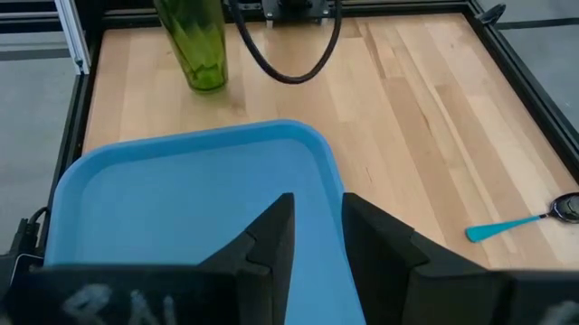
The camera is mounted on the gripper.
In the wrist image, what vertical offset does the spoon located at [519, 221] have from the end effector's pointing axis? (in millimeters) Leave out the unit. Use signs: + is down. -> 162
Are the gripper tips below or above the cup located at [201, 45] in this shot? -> Below
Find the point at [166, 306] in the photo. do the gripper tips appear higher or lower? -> Higher
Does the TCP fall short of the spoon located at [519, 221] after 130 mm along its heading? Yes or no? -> Yes
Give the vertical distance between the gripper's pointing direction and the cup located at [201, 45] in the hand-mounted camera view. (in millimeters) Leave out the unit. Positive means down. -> -66
